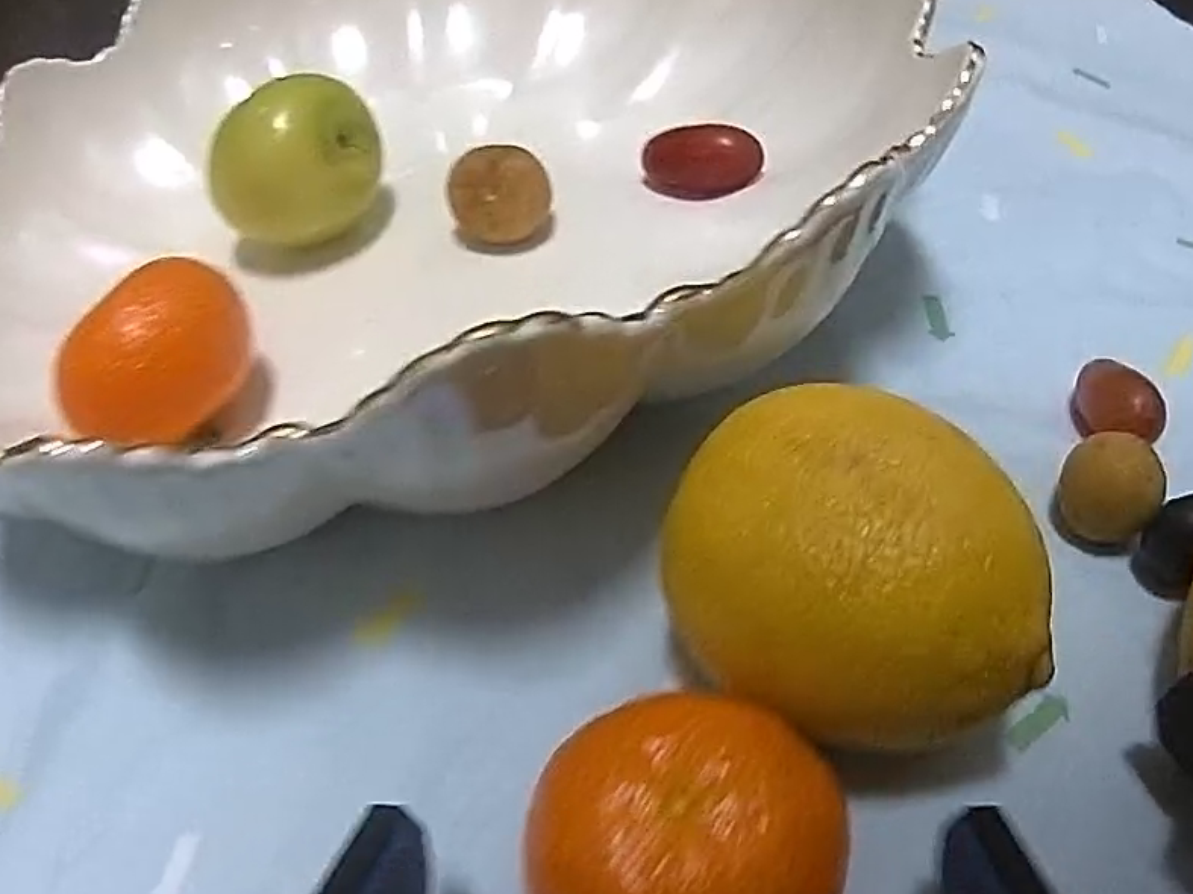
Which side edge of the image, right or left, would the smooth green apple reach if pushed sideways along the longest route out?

Right.

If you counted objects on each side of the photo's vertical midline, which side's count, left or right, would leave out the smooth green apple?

Right.

